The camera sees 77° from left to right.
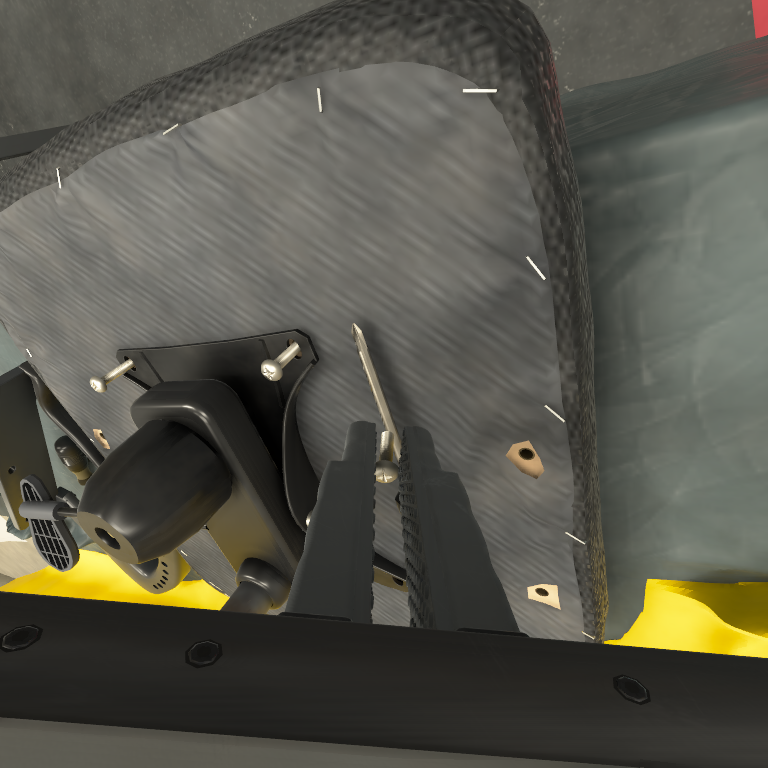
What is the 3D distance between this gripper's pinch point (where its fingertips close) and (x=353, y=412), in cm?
7.7

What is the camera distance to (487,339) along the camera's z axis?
215 millimetres

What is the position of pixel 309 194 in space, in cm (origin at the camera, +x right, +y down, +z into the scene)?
(-3.3, -8.4, 21.3)

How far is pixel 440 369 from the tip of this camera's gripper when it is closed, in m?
0.05

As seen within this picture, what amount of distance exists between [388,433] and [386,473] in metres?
0.02

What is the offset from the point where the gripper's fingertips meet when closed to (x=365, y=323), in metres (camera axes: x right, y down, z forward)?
(-0.011, -0.059, 0.034)

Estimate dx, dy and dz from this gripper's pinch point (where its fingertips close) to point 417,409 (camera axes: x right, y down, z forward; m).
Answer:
(0.017, -0.015, 0.052)

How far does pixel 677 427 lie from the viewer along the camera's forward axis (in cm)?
26.4

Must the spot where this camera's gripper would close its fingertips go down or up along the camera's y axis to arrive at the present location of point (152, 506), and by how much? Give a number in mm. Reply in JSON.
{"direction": "down", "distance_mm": 34}

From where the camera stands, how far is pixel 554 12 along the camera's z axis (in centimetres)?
75.9

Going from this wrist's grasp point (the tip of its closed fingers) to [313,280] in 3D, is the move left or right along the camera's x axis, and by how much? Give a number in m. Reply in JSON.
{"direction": "left", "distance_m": 0.036}

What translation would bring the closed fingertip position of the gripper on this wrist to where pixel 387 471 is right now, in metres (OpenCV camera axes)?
(0.000, 0.008, -0.005)

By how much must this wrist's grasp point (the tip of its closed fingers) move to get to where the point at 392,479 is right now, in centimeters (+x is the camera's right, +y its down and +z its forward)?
(0.2, 1.2, -0.1)

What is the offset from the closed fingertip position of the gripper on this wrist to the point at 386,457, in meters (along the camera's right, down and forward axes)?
(0.000, 0.003, 0.002)

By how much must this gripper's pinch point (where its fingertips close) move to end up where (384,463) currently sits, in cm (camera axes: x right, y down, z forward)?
(-0.1, 0.5, -0.4)

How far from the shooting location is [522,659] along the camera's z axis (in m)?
0.07

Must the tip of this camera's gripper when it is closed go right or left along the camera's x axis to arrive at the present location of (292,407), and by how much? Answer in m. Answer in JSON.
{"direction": "left", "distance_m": 0.057}

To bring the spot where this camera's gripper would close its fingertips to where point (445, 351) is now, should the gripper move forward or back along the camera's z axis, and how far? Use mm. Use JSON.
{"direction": "forward", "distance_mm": 23}
